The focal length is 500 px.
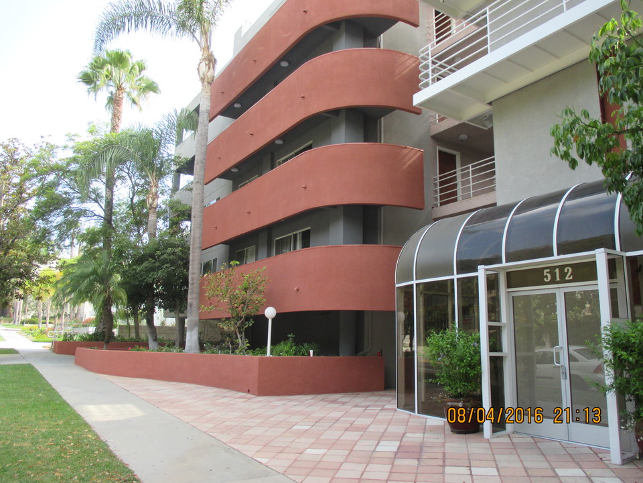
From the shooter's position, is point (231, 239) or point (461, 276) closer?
point (461, 276)

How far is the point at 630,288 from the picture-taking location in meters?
7.59

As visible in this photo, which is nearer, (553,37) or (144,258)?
(553,37)

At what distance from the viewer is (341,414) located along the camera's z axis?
10.8m

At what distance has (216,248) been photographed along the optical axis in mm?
24125

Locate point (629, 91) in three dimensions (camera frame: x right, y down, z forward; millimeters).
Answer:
(3656, -1775, 5953)

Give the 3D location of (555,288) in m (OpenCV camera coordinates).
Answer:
(4.05, 0.82, 8.69)

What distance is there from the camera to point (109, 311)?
72.4 feet

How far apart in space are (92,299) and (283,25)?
13.3m

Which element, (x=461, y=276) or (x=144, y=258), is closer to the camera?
(x=461, y=276)

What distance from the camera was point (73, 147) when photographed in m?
27.5

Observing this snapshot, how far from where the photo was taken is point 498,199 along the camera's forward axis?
11.6 meters

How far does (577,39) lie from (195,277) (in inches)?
537

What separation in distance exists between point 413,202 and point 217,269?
40.2 feet

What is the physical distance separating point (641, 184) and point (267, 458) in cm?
615

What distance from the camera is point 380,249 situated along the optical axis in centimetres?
1382

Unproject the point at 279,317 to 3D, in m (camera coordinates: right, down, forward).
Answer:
(-1.69, 3.07, 20.28)

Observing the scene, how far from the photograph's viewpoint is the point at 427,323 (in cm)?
1067

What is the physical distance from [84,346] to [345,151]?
65.6 feet

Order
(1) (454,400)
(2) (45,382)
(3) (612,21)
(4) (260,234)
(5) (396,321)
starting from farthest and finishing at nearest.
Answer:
(4) (260,234)
(2) (45,382)
(5) (396,321)
(1) (454,400)
(3) (612,21)

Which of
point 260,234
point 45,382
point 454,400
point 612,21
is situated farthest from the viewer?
point 260,234

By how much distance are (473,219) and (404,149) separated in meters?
4.84

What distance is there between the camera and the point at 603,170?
21.0ft
